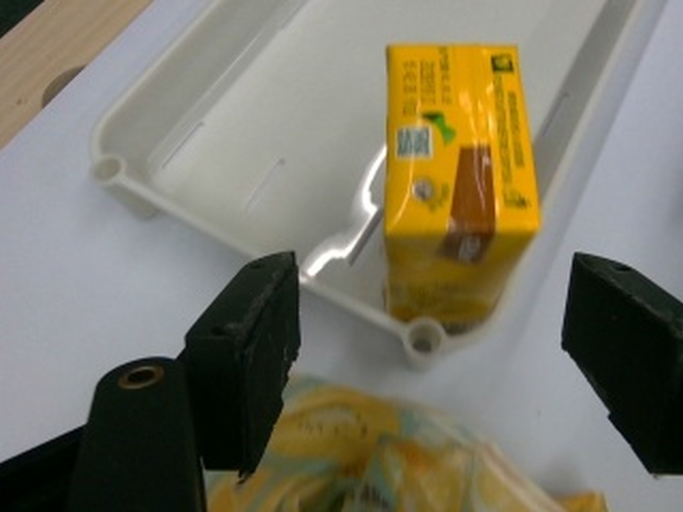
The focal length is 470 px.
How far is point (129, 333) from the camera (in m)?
0.22
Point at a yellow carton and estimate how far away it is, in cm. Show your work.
Pixel: (464, 212)
Edge pixels: (387, 187), (534, 187)
Span in pixels = 534 - 387 = 147 px
Real span ≈ 4.0 cm
Depth = focal length * real span / span in pixels = 470 * 4.0 / 147 = 12.8 cm
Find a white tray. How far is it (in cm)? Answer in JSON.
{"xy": [240, 135], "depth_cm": 26.0}
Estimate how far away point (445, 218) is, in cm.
12.4
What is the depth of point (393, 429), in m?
0.16
